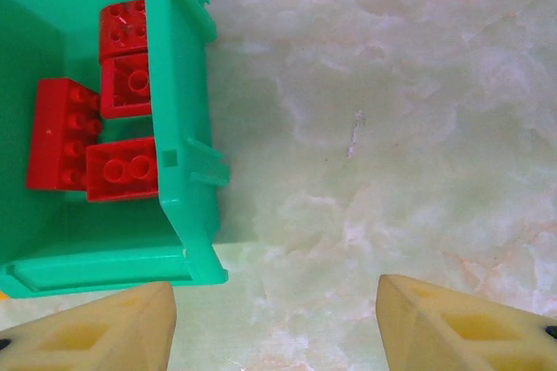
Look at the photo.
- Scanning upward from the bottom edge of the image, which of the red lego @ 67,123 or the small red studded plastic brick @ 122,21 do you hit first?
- The red lego
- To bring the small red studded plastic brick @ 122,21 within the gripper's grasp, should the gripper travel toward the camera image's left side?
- Yes
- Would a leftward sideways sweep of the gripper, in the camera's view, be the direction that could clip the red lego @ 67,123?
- Yes
